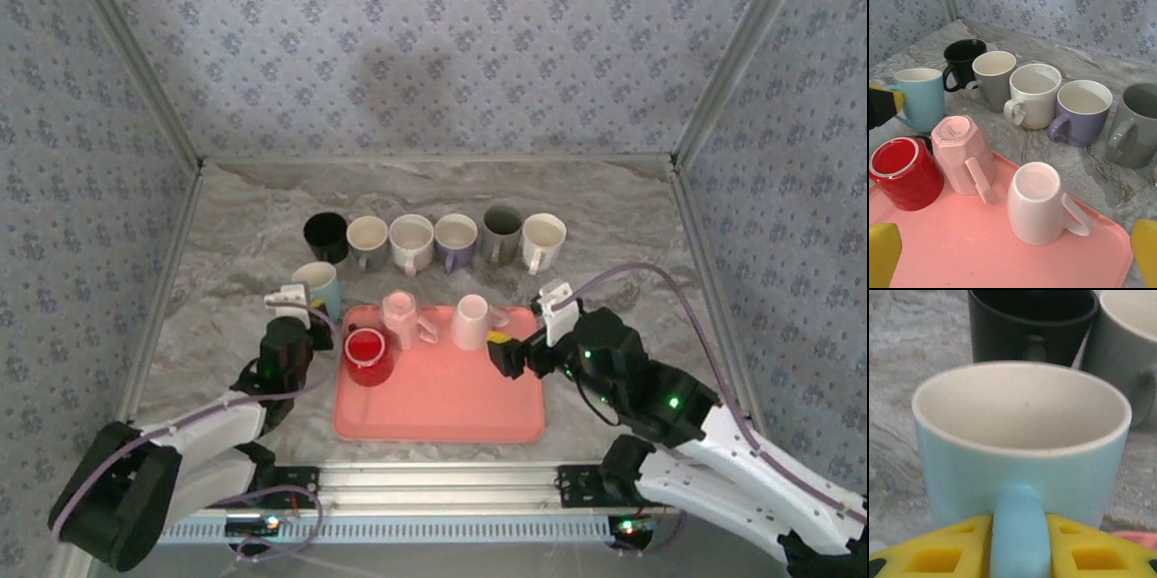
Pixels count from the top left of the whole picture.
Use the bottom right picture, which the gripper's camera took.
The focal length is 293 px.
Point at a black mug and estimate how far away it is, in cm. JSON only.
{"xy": [1031, 313], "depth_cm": 22.4}
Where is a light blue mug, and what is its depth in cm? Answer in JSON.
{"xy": [1016, 465], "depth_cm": 9.0}
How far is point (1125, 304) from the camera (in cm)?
21.7
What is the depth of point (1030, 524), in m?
0.073
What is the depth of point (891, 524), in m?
0.179
